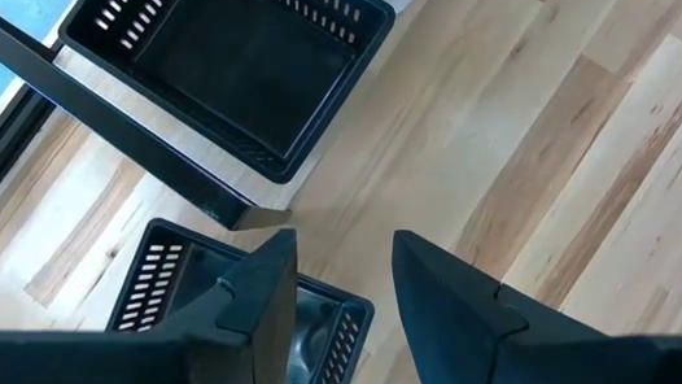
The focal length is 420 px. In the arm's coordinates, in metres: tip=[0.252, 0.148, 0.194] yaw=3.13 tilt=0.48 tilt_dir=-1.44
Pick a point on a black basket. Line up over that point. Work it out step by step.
Black basket: at (197, 270)
Spot straight below the gripper: (349, 239)
Gap right in the picture ~ -0.116 m
Gap up in the picture ~ -0.023 m
Picture right, in the arm's axes = (cos(yaw), sin(yaw)) = (cos(3.13), sin(3.13)) = (-1.000, 0.012)
Picture up, in the arm's axes = (-sin(yaw), cos(yaw)) = (-0.012, -1.000)
Move = gap right * picture right + gap up * picture up = -0.116 * (-1.000, 0.012) + (-0.023) * (-0.012, -1.000) = (0.116, 0.022) m
New position = tip + move = (0.252, 0.148) + (0.116, 0.022) = (0.368, 0.170) m
Length of the move = sqrt(0.116**2 + 0.022**2) = 0.118 m
Lined up already (within 0.02 m)? 0.118 >= 0.02, so no
